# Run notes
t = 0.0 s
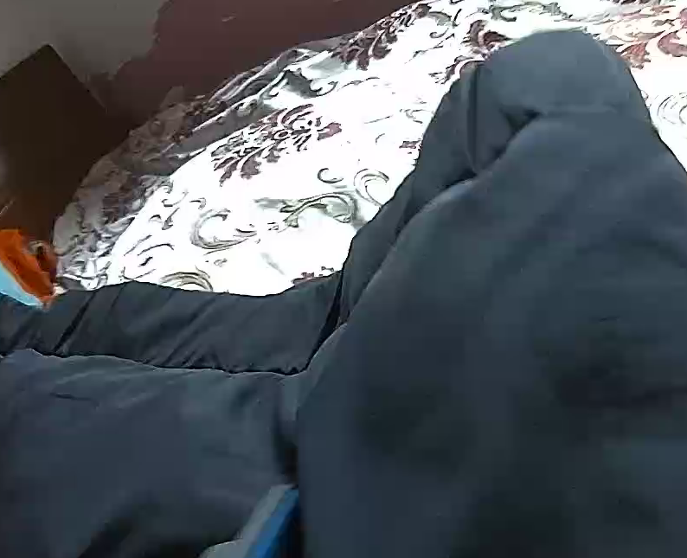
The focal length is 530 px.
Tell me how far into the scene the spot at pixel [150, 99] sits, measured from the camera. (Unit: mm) 1459 mm
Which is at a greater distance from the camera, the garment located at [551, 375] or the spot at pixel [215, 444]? the spot at pixel [215, 444]
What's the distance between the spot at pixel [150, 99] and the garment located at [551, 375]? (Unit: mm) 1617 mm
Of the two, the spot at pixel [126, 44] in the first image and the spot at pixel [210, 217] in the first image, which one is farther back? the spot at pixel [126, 44] in the first image
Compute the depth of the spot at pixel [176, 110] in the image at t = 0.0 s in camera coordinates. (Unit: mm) 1188 mm
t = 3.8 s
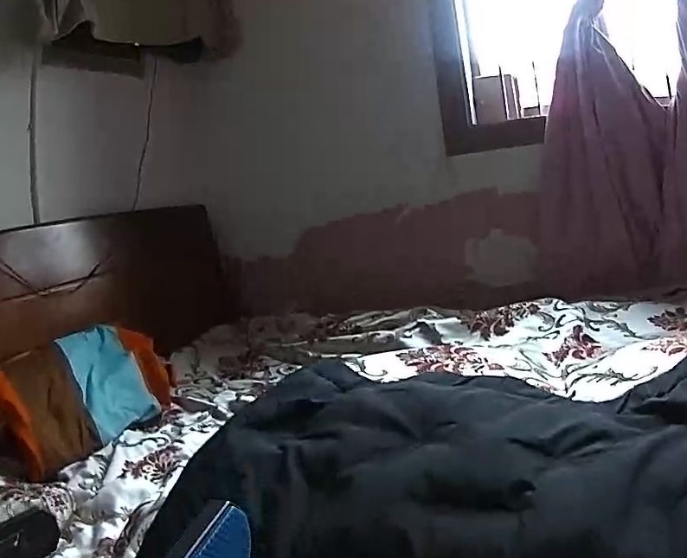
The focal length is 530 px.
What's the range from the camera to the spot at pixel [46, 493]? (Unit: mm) 739 mm
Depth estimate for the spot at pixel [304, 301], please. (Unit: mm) 1786 mm
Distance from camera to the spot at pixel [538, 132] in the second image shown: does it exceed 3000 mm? nope
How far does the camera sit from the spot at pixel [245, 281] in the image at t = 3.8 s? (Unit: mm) 1876 mm
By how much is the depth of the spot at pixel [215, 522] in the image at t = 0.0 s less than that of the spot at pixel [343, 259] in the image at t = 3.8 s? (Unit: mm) 1576 mm
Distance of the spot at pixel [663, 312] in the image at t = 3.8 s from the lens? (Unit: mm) 1009 mm
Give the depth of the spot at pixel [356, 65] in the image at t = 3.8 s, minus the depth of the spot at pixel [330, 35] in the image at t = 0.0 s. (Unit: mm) 427 mm
